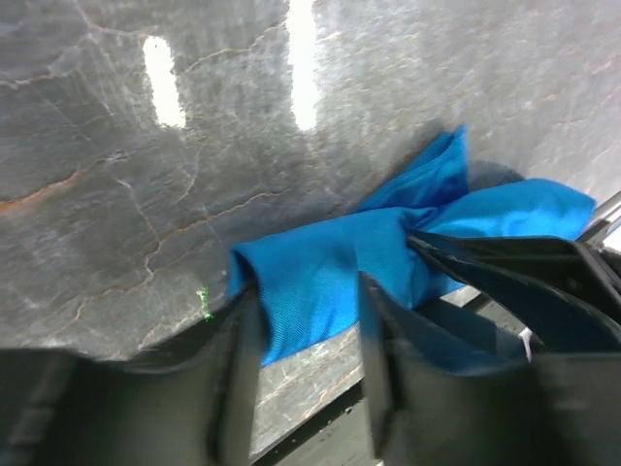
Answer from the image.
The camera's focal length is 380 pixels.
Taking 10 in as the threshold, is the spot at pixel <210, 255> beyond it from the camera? No
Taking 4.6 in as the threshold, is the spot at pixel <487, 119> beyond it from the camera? Yes
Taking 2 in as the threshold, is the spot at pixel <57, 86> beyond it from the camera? Yes
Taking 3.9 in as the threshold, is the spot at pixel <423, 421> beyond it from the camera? No
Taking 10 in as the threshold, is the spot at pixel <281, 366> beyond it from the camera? No
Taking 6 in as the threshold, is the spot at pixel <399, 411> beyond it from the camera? No
